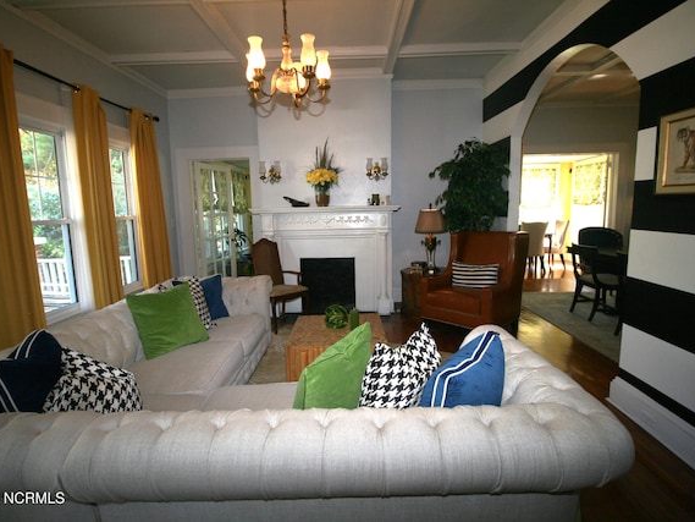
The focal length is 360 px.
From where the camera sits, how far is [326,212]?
4.31m

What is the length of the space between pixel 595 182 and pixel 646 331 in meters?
6.34

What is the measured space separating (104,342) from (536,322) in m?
4.00

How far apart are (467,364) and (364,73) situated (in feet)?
12.9

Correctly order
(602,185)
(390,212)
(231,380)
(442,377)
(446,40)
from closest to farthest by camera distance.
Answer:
1. (442,377)
2. (231,380)
3. (446,40)
4. (390,212)
5. (602,185)

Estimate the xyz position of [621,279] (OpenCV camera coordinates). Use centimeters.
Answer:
(266, 18, 353)

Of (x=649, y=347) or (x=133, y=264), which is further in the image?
(x=133, y=264)

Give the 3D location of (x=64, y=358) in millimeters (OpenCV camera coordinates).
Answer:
(-1054, 363, 1336)

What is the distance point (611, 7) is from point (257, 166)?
3732 millimetres

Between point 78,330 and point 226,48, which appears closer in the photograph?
point 78,330

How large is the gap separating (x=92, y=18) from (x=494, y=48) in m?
3.52

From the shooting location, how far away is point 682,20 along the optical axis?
180 centimetres

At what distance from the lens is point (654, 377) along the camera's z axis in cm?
204

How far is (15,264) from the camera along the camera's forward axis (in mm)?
2351

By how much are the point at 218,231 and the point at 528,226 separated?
5229 mm

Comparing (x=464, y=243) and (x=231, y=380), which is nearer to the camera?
(x=231, y=380)

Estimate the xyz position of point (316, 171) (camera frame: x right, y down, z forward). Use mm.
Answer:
(-352, -1023, 4139)

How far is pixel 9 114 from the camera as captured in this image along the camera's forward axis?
2.34 m

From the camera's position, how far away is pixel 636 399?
7.05 feet

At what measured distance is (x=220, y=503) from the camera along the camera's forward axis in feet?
3.07

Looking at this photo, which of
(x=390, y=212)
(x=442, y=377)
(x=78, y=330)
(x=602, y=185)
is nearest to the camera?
(x=442, y=377)

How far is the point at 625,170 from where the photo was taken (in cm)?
574

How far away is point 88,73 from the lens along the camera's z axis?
130 inches
